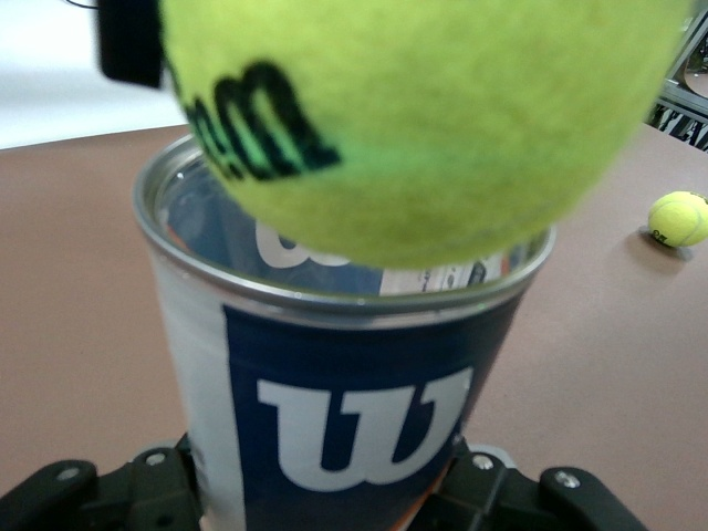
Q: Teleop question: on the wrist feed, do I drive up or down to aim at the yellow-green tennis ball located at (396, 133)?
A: up
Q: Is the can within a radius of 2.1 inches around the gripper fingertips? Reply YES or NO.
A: NO
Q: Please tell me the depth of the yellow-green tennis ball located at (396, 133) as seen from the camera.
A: 2 inches
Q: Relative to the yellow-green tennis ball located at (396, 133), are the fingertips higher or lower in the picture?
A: lower
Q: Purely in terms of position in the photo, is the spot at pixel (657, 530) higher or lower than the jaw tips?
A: lower
